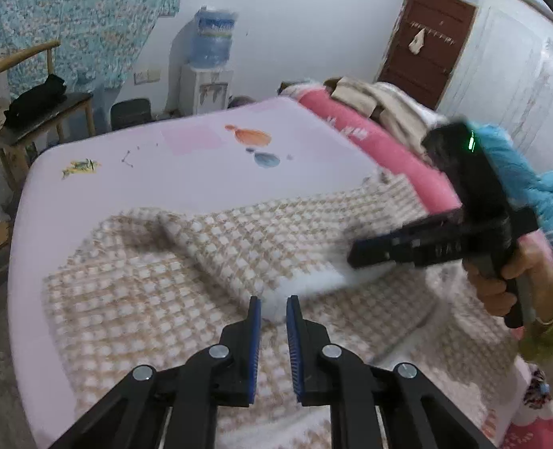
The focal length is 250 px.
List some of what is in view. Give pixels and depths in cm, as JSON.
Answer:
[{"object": "checked blanket", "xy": [141, 289], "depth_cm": 15.1}, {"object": "pink sheet", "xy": [197, 177], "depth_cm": 31.1}, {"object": "red quilt", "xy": [380, 141], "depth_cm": 45.8}]

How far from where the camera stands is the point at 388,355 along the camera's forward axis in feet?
0.535

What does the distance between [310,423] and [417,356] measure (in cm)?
11.2

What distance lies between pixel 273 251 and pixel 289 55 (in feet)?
6.271

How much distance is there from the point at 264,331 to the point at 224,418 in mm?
70

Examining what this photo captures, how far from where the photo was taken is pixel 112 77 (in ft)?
3.235

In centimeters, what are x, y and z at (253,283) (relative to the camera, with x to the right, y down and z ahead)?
(-1.6, 4.3, 17.3)

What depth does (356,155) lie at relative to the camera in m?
0.423

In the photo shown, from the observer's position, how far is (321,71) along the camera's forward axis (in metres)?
1.839

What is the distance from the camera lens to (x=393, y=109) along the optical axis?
50.8cm

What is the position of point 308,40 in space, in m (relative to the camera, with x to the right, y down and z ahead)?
(0.266, -1.468, 1.540)

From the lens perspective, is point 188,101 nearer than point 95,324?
No

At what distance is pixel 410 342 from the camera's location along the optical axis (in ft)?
0.572

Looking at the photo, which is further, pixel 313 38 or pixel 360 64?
pixel 360 64

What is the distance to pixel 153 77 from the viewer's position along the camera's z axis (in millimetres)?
1203

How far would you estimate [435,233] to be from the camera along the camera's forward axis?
0.146 metres

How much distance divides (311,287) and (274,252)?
0.130ft

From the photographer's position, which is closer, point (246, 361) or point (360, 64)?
point (246, 361)
